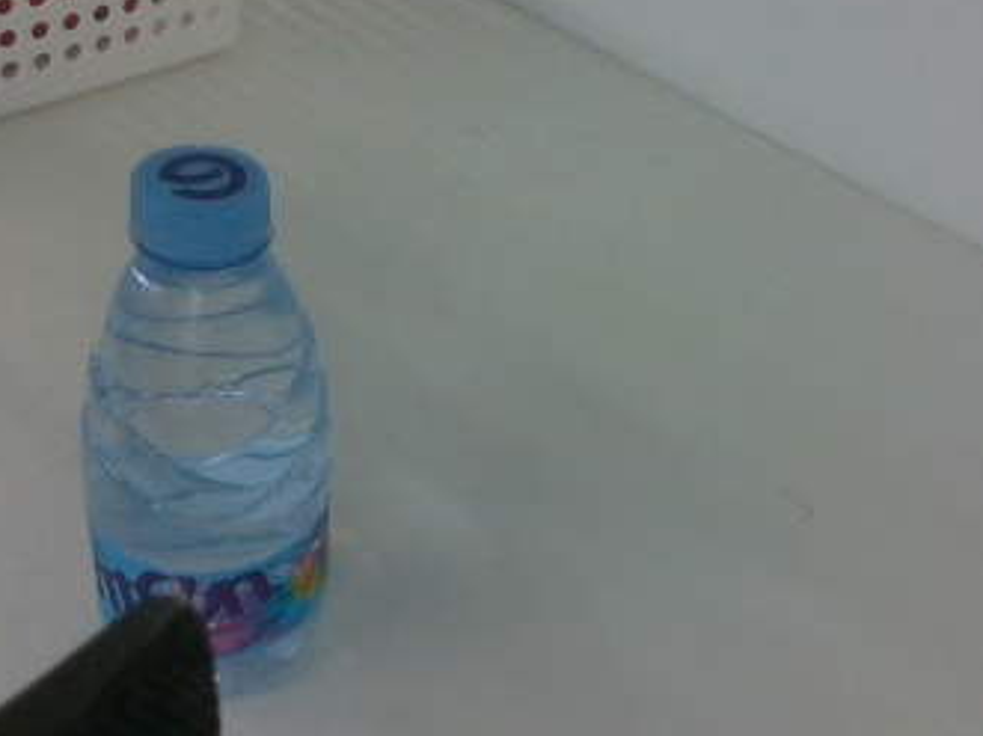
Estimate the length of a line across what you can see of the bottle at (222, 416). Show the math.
True size ≈ 6.0 cm
Edges: (84, 416), (331, 416)
Apparent size = 331 − 84 = 247 px
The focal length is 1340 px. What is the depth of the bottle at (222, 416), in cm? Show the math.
Distance from the camera = focal length × true size / apparent size = 1340 × 6.0 / 247 = 32.6 cm
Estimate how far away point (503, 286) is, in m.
0.577
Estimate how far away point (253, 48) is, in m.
0.706
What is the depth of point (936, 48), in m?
0.618
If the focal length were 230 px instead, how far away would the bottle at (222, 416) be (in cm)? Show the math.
Distance from the camera = focal length × true size / apparent size = 230 × 6.0 / 247 = 5.6 cm
